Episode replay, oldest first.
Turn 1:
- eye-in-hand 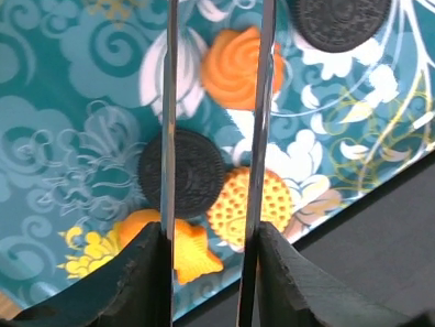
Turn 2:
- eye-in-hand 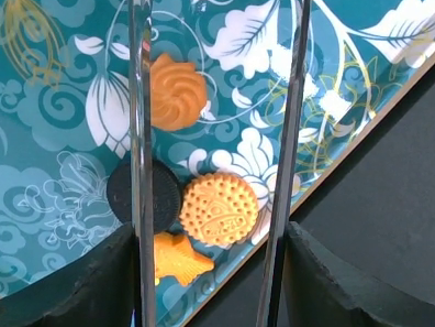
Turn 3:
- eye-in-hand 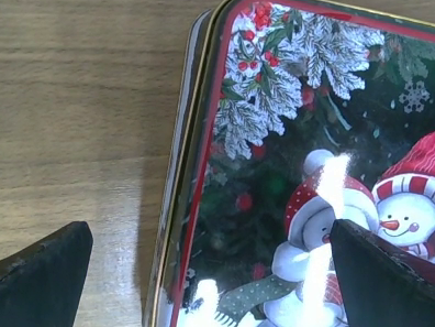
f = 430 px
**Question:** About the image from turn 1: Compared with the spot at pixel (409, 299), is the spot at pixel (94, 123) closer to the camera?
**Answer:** Yes

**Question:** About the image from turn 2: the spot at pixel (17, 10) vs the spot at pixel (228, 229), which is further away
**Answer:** The spot at pixel (228, 229) is further.

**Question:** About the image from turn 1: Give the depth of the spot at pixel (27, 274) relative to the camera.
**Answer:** About 253 mm from the camera.

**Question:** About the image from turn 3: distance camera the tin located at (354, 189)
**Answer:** Looks like 146 mm.

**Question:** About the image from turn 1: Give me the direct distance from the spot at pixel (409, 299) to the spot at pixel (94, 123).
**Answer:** Best guess: 233 mm.

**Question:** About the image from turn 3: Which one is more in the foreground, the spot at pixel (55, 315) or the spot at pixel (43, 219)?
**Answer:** The spot at pixel (55, 315).

